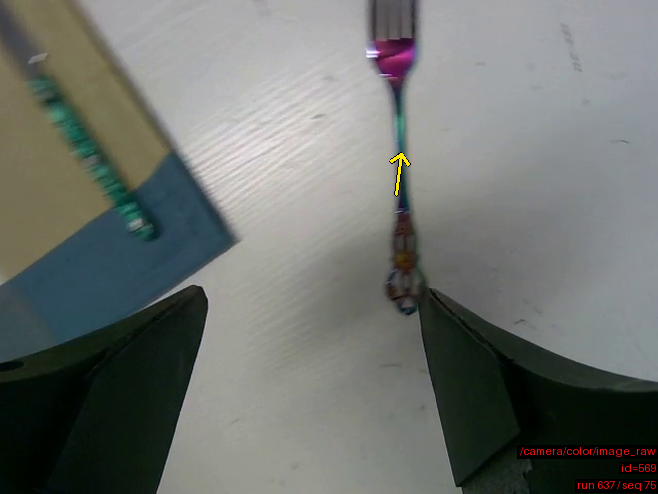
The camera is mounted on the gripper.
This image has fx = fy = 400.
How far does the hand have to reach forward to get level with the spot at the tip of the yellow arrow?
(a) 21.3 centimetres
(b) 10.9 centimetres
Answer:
b
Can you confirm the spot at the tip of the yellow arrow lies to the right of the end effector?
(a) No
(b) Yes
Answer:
b
